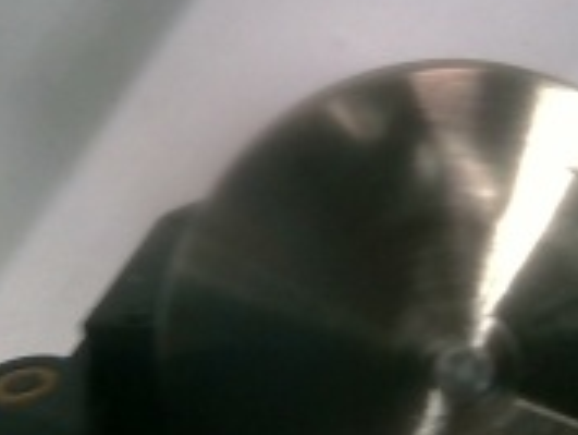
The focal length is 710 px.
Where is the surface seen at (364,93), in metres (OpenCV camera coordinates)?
(0.008, -0.013, 0.071)

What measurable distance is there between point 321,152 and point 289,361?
22 millimetres

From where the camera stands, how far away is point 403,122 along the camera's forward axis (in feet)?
0.231

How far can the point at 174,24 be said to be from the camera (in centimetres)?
17.0

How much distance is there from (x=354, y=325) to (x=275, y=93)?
109 mm

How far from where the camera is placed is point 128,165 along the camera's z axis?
17.7 centimetres

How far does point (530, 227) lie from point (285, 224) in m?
0.025

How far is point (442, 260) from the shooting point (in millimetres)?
70

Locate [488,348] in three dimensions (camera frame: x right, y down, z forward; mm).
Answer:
(20, 13, 69)

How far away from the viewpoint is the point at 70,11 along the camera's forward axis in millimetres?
171

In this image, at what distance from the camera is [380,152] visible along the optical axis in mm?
71

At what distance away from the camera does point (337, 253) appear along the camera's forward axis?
0.235 feet

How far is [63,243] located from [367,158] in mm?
129

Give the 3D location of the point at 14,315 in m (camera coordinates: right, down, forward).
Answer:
(-0.070, 0.025, 0.186)

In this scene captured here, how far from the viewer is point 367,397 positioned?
0.071 meters

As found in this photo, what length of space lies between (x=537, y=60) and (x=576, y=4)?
16mm

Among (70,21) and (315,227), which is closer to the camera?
(315,227)

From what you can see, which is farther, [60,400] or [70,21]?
[70,21]

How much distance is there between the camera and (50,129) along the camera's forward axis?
0.579 ft

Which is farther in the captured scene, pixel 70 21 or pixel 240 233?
pixel 70 21

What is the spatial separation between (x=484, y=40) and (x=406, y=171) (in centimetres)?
10.9
